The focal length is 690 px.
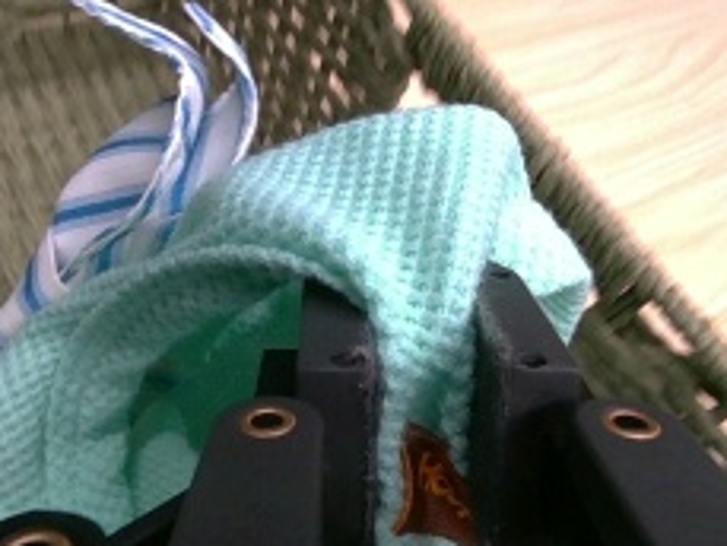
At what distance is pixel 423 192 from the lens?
0.099 metres

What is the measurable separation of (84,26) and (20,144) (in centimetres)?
7.0

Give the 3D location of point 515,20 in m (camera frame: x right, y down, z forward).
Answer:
(0.088, -0.147, 0.401)

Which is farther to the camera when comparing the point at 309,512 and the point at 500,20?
the point at 500,20

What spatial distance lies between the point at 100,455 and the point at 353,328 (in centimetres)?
6.3

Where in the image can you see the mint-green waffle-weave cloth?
(388, 207)

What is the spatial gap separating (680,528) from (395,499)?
4.0 centimetres

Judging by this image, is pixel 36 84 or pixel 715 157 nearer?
pixel 36 84

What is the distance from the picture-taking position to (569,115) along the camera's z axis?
1.205 feet

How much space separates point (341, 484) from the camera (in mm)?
79

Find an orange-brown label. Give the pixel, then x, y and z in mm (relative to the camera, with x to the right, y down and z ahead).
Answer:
[433,490], at (9, 28, 90)

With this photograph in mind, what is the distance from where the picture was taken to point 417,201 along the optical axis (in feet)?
0.322

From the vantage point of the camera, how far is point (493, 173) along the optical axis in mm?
102

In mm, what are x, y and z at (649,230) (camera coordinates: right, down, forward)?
(138, -21, 336)

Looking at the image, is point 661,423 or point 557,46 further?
point 557,46

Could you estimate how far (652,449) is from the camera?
0.067 metres

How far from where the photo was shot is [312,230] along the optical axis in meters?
0.095

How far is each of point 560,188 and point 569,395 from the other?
9.2 cm

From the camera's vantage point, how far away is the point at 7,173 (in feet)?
0.818
